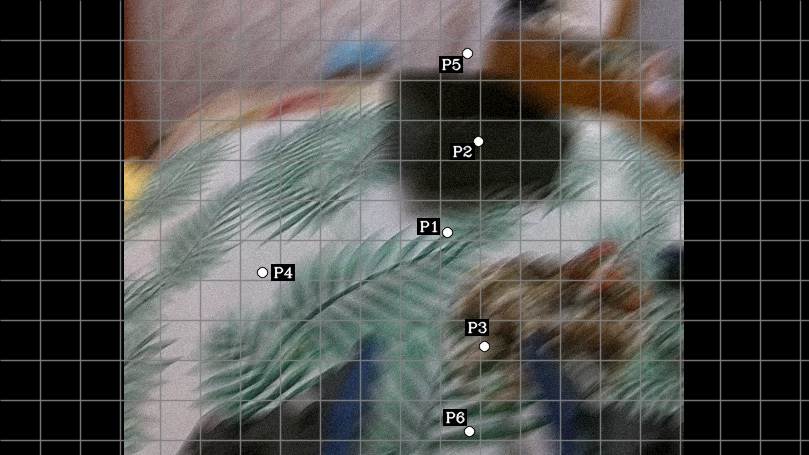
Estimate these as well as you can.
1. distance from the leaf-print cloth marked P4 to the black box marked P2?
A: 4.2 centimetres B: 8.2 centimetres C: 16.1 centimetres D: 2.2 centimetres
C
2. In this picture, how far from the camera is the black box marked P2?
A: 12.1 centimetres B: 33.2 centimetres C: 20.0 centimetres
C
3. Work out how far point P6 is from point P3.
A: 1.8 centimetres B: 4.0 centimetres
B
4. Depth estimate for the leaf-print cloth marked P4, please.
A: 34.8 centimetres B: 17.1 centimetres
B
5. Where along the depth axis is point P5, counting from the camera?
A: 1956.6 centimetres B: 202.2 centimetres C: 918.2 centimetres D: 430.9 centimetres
B
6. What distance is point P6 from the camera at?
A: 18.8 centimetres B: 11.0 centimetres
B
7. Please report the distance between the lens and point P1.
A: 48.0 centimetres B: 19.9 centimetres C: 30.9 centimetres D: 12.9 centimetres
B
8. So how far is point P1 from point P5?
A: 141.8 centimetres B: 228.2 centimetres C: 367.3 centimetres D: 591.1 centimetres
B
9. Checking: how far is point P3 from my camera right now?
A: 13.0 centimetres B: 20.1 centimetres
A
